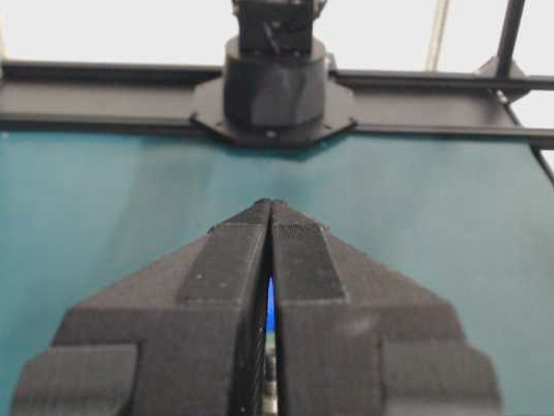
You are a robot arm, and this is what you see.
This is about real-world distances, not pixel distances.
A straight line from the point at <247, 89> to the point at <63, 69> would be 341 millimeters long.
The distance from the camera to the point at <30, 163> comes out to 738 millimeters.
Between the point at <183, 91> and the point at <370, 240>, the one that comes first in depth is the point at <370, 240>.
Relative to the camera, the point at <121, 211> sits at a depth of 655 millimeters.
In camera coordinates, the point at <63, 69> has a depth of 942 millimeters.
The camera sees the point at <247, 89> at a depth of 745 millimeters.
Between the point at <121, 211> and the point at <30, 163>, the distance is 155 millimeters.
In this image, the depth of the point at <28, 85> is roughly 928 millimeters.
